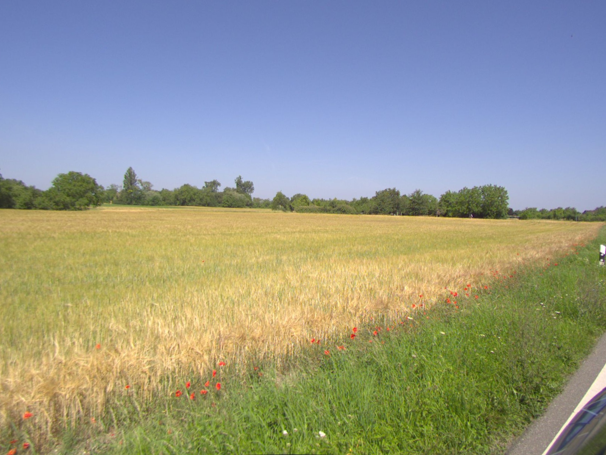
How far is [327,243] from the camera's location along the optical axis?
1874 cm

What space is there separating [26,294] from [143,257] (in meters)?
4.99

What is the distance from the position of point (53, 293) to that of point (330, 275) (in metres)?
6.34

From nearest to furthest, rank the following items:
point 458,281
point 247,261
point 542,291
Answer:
point 542,291 < point 458,281 < point 247,261

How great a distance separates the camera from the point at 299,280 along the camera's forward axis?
30.7ft

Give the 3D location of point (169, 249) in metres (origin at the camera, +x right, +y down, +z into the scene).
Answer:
(-5.10, 0.81, 14.19)

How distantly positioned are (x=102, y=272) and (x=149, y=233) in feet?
40.3

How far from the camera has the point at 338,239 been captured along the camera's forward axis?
21.1 metres

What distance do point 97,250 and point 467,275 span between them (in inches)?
465

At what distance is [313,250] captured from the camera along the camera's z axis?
49.8 feet

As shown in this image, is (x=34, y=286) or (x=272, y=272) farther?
(x=272, y=272)

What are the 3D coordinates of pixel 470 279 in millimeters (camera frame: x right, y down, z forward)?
(3701, 1093, 8424)

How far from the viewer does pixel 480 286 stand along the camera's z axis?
8510 mm

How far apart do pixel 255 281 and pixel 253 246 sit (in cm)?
707

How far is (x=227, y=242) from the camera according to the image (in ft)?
55.9

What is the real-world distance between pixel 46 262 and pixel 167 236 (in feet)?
25.8

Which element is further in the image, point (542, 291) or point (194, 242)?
point (194, 242)

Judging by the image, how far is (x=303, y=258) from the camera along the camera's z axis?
44.1ft

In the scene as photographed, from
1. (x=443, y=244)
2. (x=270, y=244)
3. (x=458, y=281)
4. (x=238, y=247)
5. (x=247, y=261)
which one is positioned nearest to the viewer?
(x=458, y=281)

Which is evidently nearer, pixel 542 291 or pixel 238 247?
pixel 542 291

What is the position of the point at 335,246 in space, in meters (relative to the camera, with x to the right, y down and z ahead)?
(1.47, 0.81, 17.05)

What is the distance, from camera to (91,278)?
29.3ft

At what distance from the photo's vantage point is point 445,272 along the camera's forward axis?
9.44 meters
